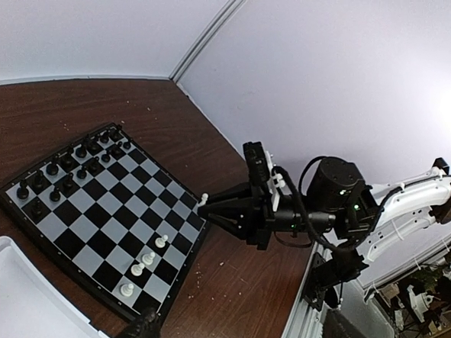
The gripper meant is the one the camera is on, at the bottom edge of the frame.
Along the hand's own axes, what displacement gets it to the white tray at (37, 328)?
222mm left; 128mm down; 47mm forward.

Lateral shift needed to align the end effector with the black chessmen at (23, 192)?
282mm left.

How far away from the fingertips is the white pawn at (160, 242)?
301mm.

In a straight line, how far is the board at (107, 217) from the fingertips?
306mm.

How far forward until the jaws are level with the black chessmen at (23, 192)?
161mm.

